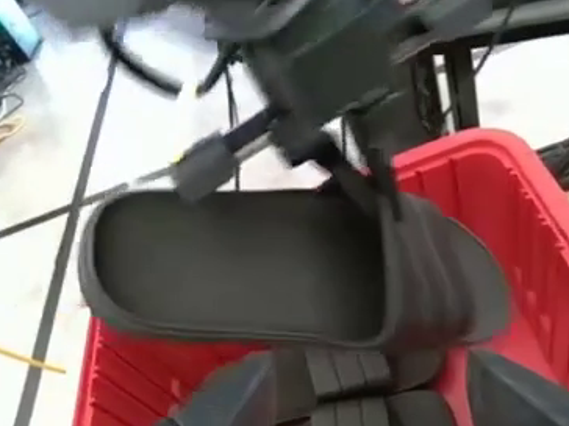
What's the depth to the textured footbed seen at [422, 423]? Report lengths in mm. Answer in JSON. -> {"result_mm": 486}
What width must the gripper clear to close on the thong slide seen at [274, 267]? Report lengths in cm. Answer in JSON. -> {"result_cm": 9.3}
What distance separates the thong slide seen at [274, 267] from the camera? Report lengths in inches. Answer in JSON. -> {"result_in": 11.7}
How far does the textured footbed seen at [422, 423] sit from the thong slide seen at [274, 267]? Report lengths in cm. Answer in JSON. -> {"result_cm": 27.0}
